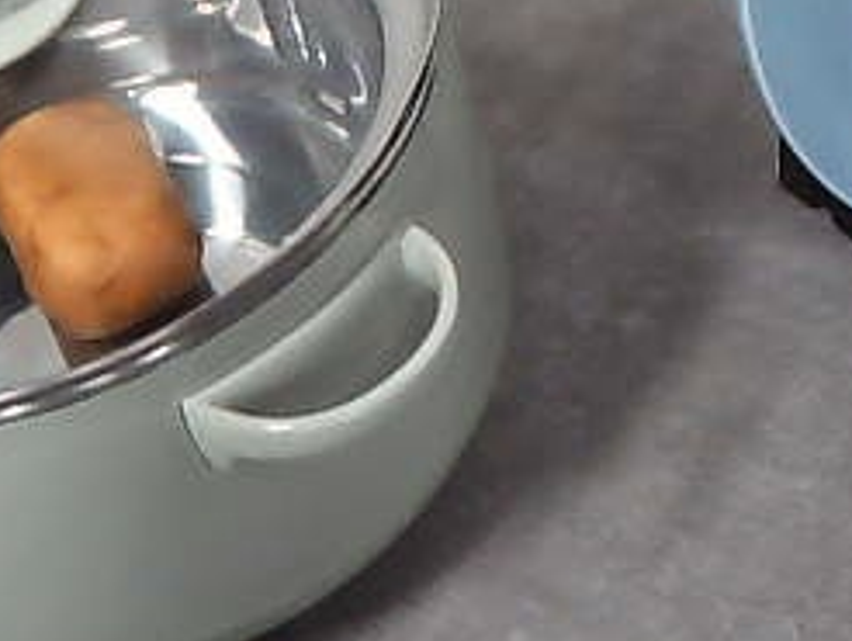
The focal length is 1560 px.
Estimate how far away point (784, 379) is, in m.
0.461
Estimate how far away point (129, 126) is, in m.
0.464
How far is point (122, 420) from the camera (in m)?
0.348
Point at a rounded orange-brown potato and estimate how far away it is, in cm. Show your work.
Location: (88, 209)
Edge pixels: (14, 254), (169, 177)
Size in the image = √((169 - 14)² + (254 - 177)²) = 173 px
True size ≈ 4.9 cm
Distance from the camera = focal length × true size / size in the image = 1560 × 4.9 / 173 = 44.2 cm
